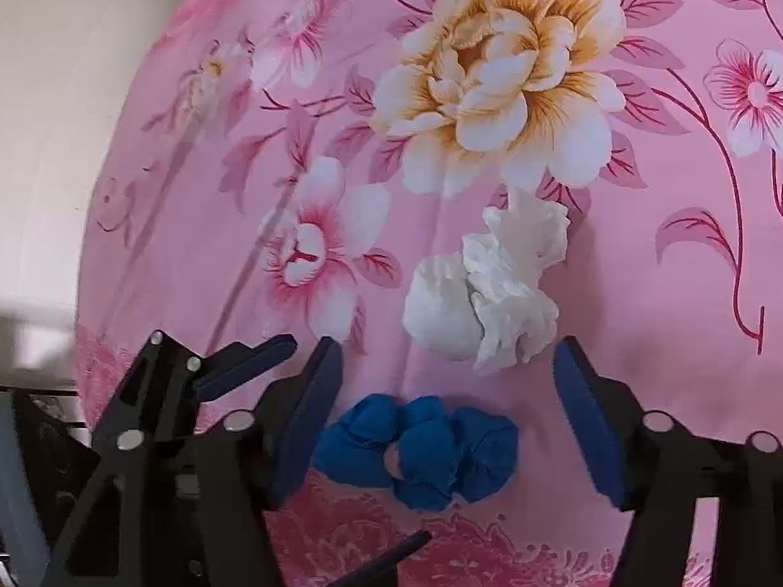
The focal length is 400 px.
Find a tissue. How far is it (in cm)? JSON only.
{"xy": [475, 302], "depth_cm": 13.3}
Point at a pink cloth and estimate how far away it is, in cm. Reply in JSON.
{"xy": [683, 42], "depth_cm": 15.4}
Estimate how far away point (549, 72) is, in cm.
17.7
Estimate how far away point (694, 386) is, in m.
0.131
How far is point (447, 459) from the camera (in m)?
0.135
